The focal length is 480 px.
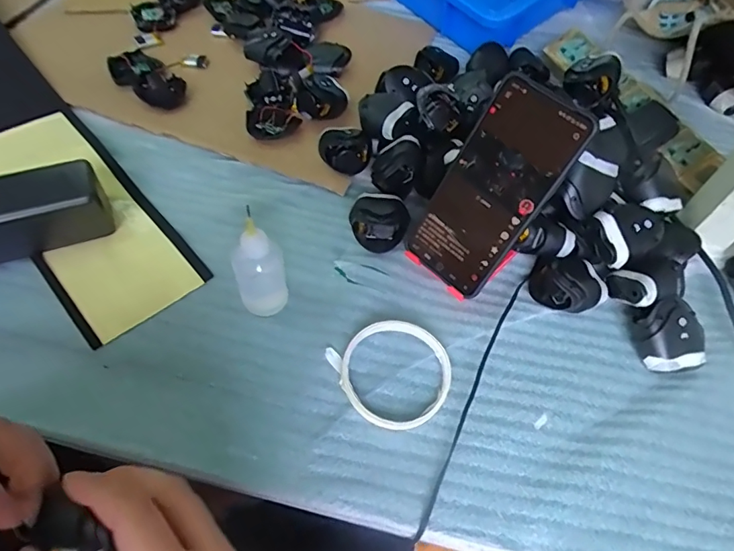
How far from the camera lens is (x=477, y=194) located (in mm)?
380

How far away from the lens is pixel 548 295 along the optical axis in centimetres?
42.3

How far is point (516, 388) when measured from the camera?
38.4 cm

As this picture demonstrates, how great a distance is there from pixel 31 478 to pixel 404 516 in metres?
0.221

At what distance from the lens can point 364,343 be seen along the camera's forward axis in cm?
38.9

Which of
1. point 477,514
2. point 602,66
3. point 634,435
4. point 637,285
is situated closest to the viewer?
point 477,514

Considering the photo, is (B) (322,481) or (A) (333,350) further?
(A) (333,350)

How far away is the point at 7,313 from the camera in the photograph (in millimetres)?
389

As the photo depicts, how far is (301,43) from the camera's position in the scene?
619 millimetres

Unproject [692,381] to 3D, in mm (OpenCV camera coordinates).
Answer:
(269, 88, 393)

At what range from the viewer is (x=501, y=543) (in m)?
0.321

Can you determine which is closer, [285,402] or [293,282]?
[285,402]

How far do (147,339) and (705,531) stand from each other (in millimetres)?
438

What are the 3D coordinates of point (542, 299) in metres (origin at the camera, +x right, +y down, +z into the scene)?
(0.156, 0.021, 0.424)

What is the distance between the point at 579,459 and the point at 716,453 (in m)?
0.112

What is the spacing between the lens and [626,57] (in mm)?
674

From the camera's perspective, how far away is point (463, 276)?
39.4 cm

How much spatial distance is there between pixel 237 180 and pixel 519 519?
1.291 feet

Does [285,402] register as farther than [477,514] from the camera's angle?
Yes

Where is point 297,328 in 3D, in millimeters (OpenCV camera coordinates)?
(-58, 44, 398)

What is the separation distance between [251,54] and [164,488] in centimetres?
53.3

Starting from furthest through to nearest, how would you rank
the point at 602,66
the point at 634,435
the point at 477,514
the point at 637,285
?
the point at 602,66 > the point at 637,285 > the point at 634,435 > the point at 477,514

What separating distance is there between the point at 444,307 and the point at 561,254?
10.9 cm
